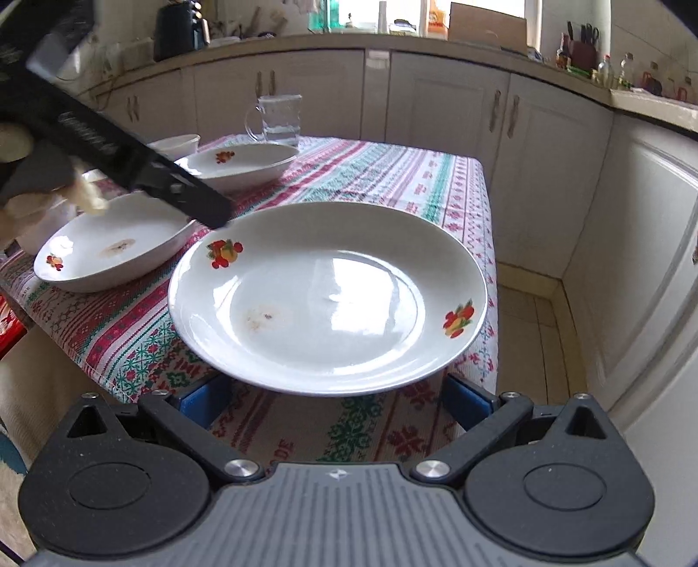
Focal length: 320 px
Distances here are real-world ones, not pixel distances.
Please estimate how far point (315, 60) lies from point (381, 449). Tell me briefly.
Around 1156 mm.
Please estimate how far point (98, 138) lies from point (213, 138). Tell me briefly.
Around 1355 mm.
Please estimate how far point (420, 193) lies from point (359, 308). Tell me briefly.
Around 229 mm.
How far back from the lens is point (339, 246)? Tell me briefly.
Roughly 241 mm.
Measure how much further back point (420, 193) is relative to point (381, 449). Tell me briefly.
Point (420, 193) is 233 mm farther back.
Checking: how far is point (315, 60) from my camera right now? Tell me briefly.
It's 880 mm away.
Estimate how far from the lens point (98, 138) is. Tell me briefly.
It's about 85 mm away.
